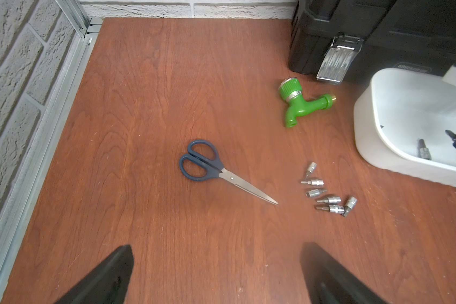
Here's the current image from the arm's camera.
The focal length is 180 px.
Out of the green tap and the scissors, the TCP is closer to the scissors.
